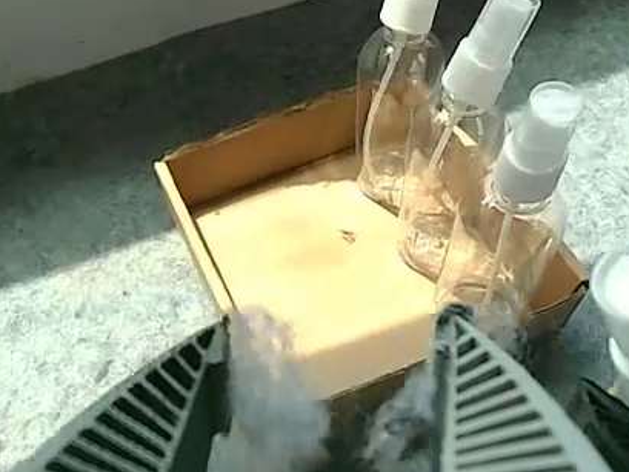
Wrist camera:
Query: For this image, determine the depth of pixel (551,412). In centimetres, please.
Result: 10.3 centimetres.
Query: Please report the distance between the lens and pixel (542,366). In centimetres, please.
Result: 33.0 centimetres.
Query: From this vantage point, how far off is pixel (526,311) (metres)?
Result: 0.307 metres.
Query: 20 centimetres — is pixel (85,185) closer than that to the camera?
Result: No.
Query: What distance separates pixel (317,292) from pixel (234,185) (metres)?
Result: 0.082 metres.
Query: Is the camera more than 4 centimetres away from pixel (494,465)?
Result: Yes.
